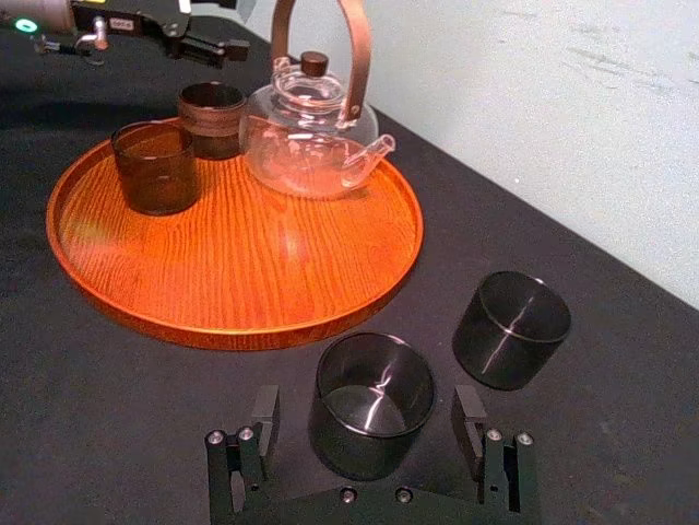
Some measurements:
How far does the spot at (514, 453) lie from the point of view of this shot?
~14.8 cm.
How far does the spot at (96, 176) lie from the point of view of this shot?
~40.9 cm.
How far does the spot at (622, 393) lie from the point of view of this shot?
~31.8 cm.
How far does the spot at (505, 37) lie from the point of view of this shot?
~46.8 cm.
